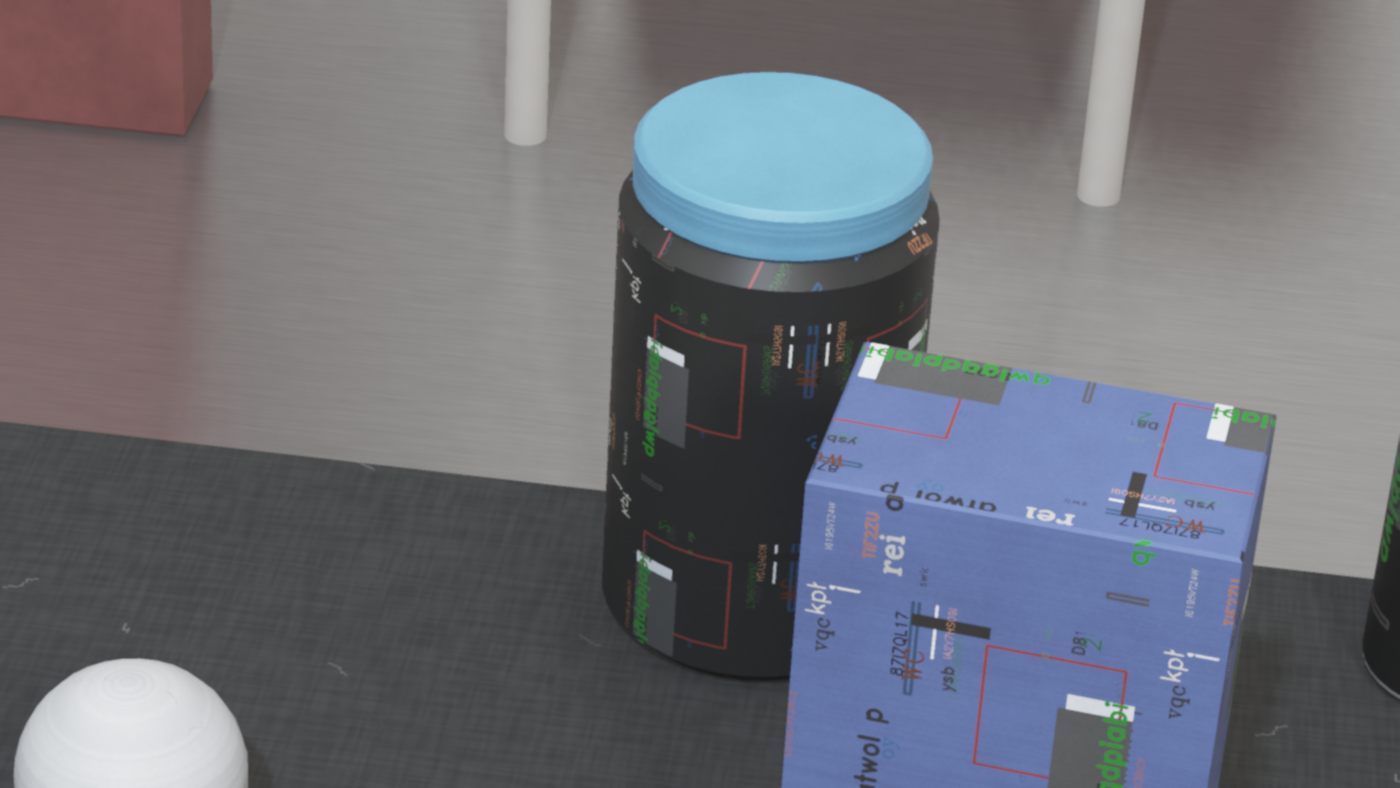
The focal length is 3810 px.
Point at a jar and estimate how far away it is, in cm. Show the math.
Pixel: (748, 344)
Endpoints: (734, 678), (792, 73)
Size in the image = √((792 - 734)² + (678 - 73)²) = 608 px
True size ≈ 16.1 cm
Depth = focal length · true size / size in the image = 3810 · 16.1 / 608 = 100.9 cm
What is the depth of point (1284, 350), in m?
2.344
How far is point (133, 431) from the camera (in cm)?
220.7
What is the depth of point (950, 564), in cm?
81.0
